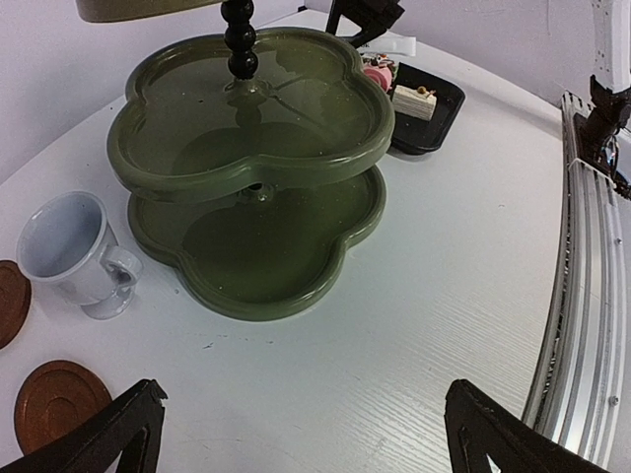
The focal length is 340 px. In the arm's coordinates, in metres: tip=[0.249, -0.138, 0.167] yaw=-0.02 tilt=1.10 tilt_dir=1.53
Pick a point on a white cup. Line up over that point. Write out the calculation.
White cup: at (69, 250)
Where the gripper would land: (297, 432)
Error right in the picture ≈ -0.213 m
Error up in the picture ≈ 0.127 m
Picture right, in the arm's axes = (cos(yaw), sin(yaw)) = (cos(-0.02), sin(-0.02)) = (1.000, -0.020)
Picture up, in the arm's axes = (-sin(yaw), cos(yaw)) = (0.020, 1.000)
Move = error right × picture right + error up × picture up = -0.213 × (1.000, -0.020) + 0.127 × (0.020, 1.000) = (-0.210, 0.131) m
Target = tip + move = (0.249, -0.138) + (-0.210, 0.131) = (0.039, -0.007) m
Length of the move = √((-0.210)² + 0.131²) = 0.248 m
Already lined up (within 0.02 m)? 0.248 ≥ 0.02, so no
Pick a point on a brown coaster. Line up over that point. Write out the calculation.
Brown coaster: at (62, 394)
Where the gripper would land: (297, 432)
Error right in the picture ≈ -0.204 m
Error up in the picture ≈ 0.002 m
Picture right, in the arm's axes = (cos(yaw), sin(yaw)) = (cos(-0.02), sin(-0.02)) = (1.000, -0.020)
Picture up, in the arm's axes = (-sin(yaw), cos(yaw)) = (0.020, 1.000)
Move = error right × picture right + error up × picture up = -0.204 × (1.000, -0.020) + 0.002 × (0.020, 1.000) = (-0.204, 0.006) m
Target = tip + move = (0.249, -0.138) + (-0.204, 0.006) = (0.045, -0.132) m
Length of the move = √((-0.204)² + 0.006²) = 0.204 m
Already lined up (within 0.02 m)? 0.204 ≥ 0.02, so no
